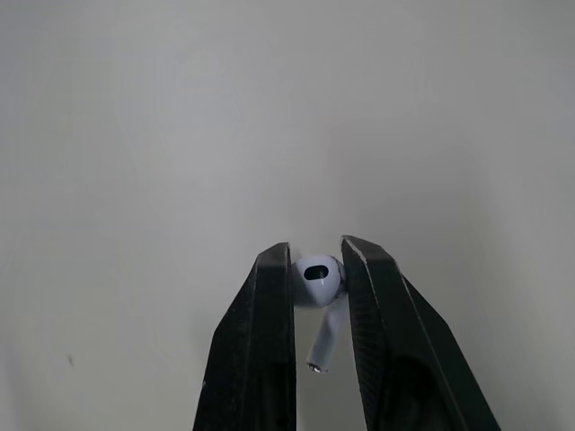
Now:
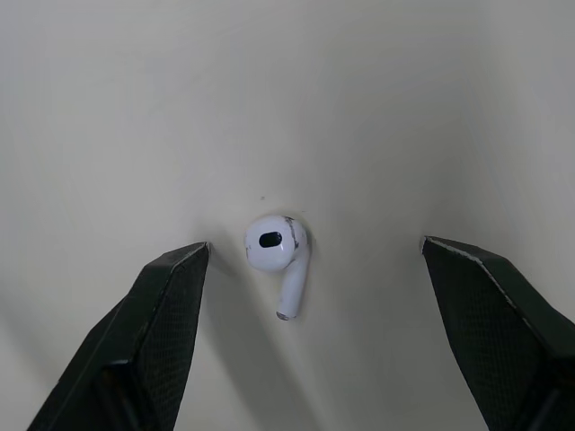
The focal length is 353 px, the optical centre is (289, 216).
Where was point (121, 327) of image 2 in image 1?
[269, 349]
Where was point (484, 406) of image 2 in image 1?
on the gripper
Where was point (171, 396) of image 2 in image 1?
on the gripper
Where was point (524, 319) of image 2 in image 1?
on the gripper
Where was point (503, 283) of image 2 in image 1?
on the gripper
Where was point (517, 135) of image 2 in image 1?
out of view
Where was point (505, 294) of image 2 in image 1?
on the gripper
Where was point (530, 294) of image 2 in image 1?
on the gripper
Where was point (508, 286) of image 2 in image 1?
on the gripper
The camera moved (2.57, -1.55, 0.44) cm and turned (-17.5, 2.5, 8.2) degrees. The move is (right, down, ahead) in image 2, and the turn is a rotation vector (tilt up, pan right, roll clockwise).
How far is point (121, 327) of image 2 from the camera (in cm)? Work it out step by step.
Match in image 1: (269, 349)
Lens distortion: small
With the camera's turn undone = (269, 349) rotated by (17.5, -2.5, -8.2) degrees = (266, 238)
Shift in x = 266 - 121 = 145 px
Pixels from centre = 266 - 289 = -23 px
Depth = (focal length * move right - pixels from centre * move ahead) / shift = (353 * 2.57 - (-23) * 0.44) / 145 = (907.21 - (-10.12)) / 145 = 917.33 / 145 = 6.3 cm
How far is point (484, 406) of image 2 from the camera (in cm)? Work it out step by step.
Match in image 1: it moves with the camera, so can't triangulate
Depth by eye: about 7.2 cm
